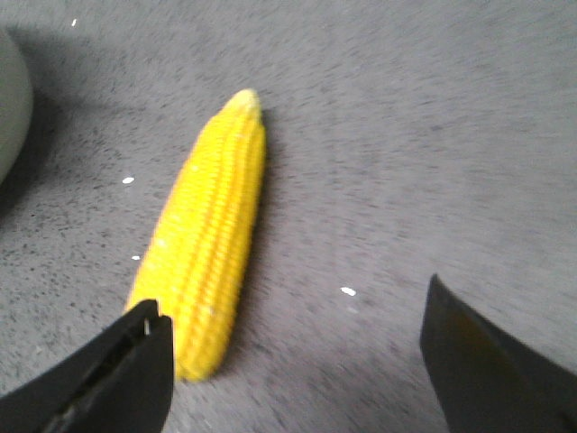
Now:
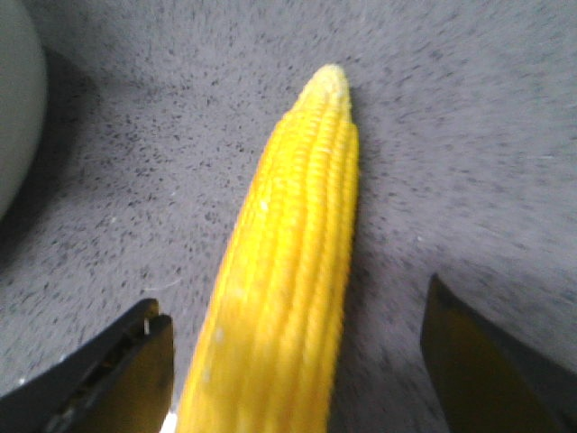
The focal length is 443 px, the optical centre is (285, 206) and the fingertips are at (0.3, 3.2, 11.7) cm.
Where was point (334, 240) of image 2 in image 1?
[239, 197]
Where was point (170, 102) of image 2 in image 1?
[129, 118]
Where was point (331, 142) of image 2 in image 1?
[242, 131]
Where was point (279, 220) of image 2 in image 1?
[198, 184]
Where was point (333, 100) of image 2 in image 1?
[247, 108]
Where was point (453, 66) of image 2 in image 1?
[336, 96]
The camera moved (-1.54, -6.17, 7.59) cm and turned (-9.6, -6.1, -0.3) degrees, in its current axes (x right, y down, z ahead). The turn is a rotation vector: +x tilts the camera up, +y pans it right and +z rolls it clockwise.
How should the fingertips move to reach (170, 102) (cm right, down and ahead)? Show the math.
Match in image 1: (129, 118)
Lens distortion: small
Without the rotation = (129, 118) rotated by (9.6, 6.1, 0.3) degrees = (175, 41)
Disparity in y = 41 - 102 = -61 px
Pixels from centre = 41 - 206 = -165 px
Depth = (focal length * move down - pixels from centre * move ahead) / disparity = (443 * (-6.17) - (-165) * 7.59) / (-61) = (-2733.31 - (-1252.35)) / (-61) = -1480.96 / (-61) = 24.3 cm
Right of the camera = (x - centre x) * depth / focal length = (170 - 285) * 24.3 / 443 = -6.3 cm
Down from the camera = (y - centre y) * depth / focal length = (102 - 206) * 24.3 / 443 = -5.7 cm
From the fingertips = (right, down, depth) - fingertips = (-6.3, -5.7, 24.3) - (0.3, 3.2, 11.7) = (-6.6, -8.9, 12.6) cm
Between the fingers? no
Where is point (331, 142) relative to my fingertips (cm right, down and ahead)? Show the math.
Match in image 1: (242, 131)
Lens distortion: small
Without the rotation = (242, 131) rotated by (9.6, 6.1, 0.3) degrees = (289, 52)
Disparity in y = 52 - 142 = -90 px
Pixels from centre = 52 - 206 = -154 px
Depth = (focal length * move down - pixels from centre * move ahead) / disparity = (443 * (-6.17) - (-154) * 7.59) / (-90) = (-2733.31 - (-1168.86)) / (-90) = -1564.45 / (-90) = 17.4 cm
Right of the camera = (x - centre x) * depth / focal length = (331 - 285) * 17.4 / 443 = 1.8 cm
Down from the camera = (y - centre y) * depth / focal length = (142 - 206) * 17.4 / 443 = -2.5 cm
From the fingertips = (right, down, depth) - fingertips = (1.8, -2.5, 17.4) - (0.3, 3.2, 11.7) = (1.5, -5.7, 5.7) cm
Between the fingers? no
